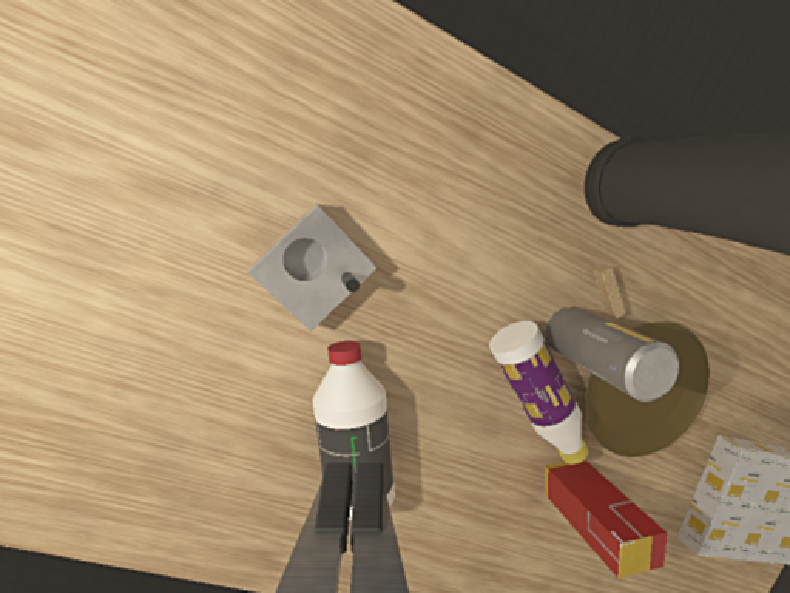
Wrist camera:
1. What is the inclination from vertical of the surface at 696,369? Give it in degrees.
64
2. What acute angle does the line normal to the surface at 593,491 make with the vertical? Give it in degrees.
90
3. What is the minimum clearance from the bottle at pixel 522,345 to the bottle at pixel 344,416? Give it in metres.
0.12
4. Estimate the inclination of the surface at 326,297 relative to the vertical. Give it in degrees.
90
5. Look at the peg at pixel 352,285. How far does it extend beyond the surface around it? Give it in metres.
0.03
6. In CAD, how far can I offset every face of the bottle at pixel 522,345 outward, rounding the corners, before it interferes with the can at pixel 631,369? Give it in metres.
0.01
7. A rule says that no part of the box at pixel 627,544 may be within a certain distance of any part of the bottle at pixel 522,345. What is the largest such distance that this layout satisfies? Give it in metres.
0.02
